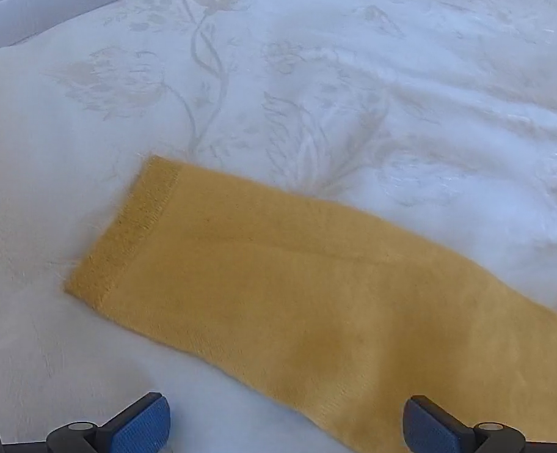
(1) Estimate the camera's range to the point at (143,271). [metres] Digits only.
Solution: 0.176
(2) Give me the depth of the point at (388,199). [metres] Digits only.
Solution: 0.223
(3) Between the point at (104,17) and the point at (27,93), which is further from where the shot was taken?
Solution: point at (104,17)
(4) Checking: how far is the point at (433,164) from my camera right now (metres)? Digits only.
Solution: 0.244
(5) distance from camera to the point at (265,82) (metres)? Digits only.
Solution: 0.254
